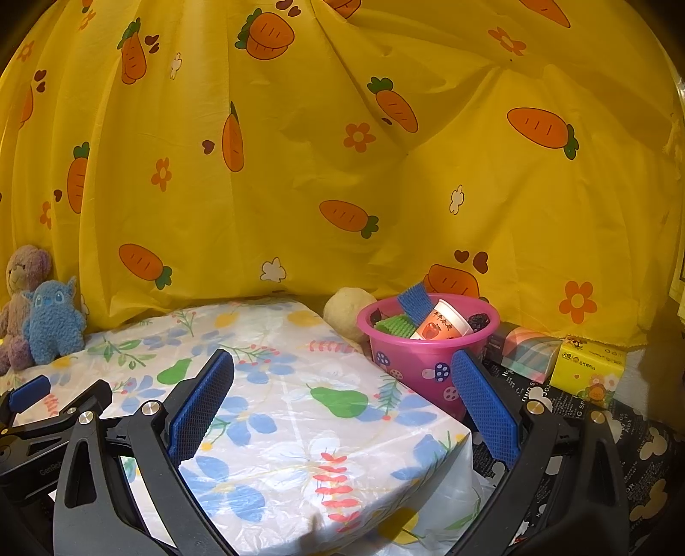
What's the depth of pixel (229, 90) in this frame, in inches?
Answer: Roughly 17.1 inches.
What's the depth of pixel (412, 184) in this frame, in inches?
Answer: Roughly 26.7 inches.
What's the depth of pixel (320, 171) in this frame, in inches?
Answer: Roughly 25.9 inches.
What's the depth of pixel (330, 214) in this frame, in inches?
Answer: Roughly 27.7 inches.
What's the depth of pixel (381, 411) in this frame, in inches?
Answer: Roughly 12.2 inches.
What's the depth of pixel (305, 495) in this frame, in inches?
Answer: Roughly 7.5 inches.
